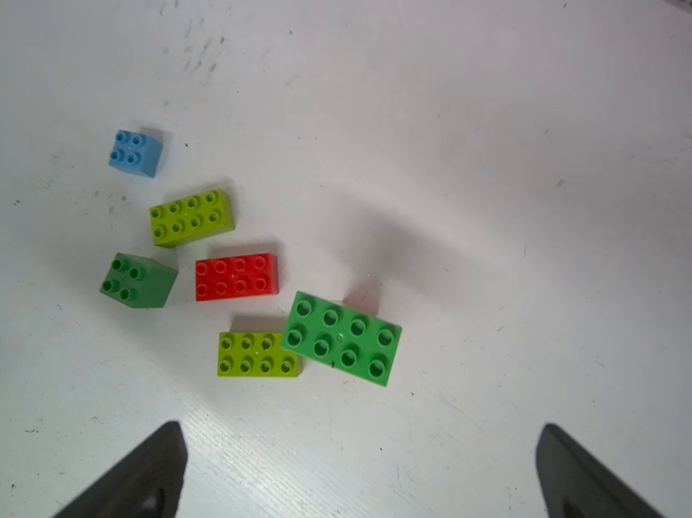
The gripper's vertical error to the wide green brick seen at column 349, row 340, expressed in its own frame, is 1.9 in down.
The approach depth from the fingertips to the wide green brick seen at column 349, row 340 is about 3.7 in.
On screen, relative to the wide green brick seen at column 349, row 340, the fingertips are lower.
